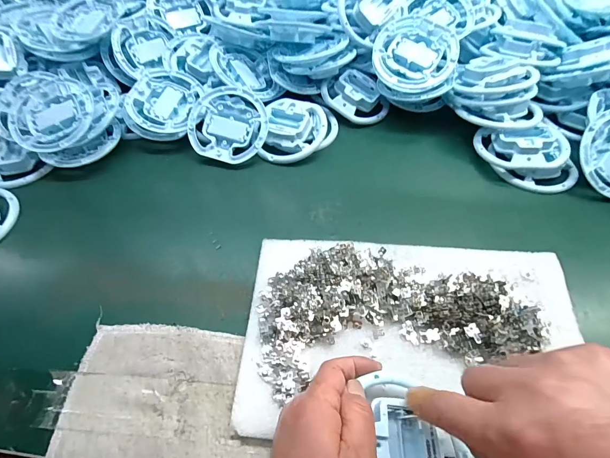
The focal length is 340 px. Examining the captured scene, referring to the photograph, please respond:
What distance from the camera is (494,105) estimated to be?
17.89 inches

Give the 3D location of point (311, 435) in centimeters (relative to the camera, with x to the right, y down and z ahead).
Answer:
(0.3, 12.7, 21.1)

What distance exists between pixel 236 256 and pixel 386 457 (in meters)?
0.227

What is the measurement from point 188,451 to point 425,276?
0.261m

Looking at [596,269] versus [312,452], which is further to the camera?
[596,269]

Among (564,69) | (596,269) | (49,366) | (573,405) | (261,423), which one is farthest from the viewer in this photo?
(564,69)

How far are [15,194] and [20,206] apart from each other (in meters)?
0.018

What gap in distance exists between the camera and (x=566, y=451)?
0.156 meters

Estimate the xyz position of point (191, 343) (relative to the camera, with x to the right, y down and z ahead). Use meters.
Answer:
(-0.105, 0.105, 0.312)

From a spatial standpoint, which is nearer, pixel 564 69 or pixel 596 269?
pixel 596 269

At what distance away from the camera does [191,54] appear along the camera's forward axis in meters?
0.496

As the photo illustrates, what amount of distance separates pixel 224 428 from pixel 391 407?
134mm

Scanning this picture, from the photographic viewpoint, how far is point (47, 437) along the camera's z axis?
0.275 m

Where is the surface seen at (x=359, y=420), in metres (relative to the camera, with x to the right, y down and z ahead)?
(0.035, 0.124, 0.225)

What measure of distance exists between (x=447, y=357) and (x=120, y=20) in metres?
0.599

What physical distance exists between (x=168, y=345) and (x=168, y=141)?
28.3cm

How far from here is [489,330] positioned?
0.312m

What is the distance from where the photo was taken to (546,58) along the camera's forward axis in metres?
0.515

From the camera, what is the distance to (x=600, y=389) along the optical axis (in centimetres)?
17.0

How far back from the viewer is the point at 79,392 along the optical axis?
0.952 ft

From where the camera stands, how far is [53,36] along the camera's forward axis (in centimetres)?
47.1

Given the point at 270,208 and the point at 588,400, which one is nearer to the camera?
the point at 588,400

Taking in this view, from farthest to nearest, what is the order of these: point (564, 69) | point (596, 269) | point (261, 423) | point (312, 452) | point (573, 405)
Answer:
1. point (564, 69)
2. point (596, 269)
3. point (261, 423)
4. point (312, 452)
5. point (573, 405)
